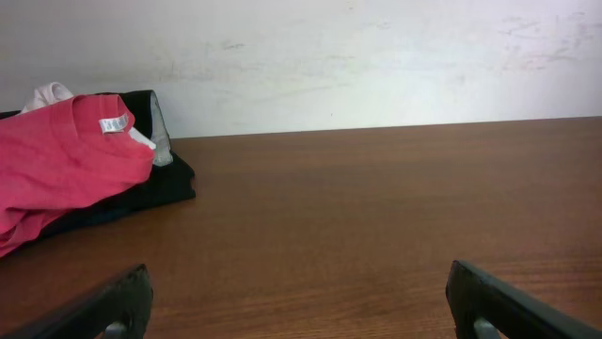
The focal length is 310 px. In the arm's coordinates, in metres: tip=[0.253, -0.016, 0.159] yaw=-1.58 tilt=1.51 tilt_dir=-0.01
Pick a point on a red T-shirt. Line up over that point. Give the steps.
Red T-shirt: at (65, 165)
Going straight down, the gripper lands: below the picture
Error right in the picture ~ -0.268 m
Error up in the picture ~ 0.232 m
Picture right, in the arm's axes = (cos(yaw), sin(yaw)) = (cos(-1.58), sin(-1.58)) = (-0.009, -1.000)
Picture up, in the arm's axes = (-sin(yaw), cos(yaw)) = (1.000, -0.009)
Move = error right * picture right + error up * picture up = -0.268 * (-0.009, -1.000) + 0.232 * (1.000, -0.009) = (0.234, 0.266) m
Goal = tip + move = (0.253, -0.016) + (0.234, 0.266) = (0.487, 0.250) m
Distance to move = sqrt(0.234**2 + 0.266**2) = 0.354 m
Lined up before the move (within 0.02 m)? 0.354 >= 0.02, so no
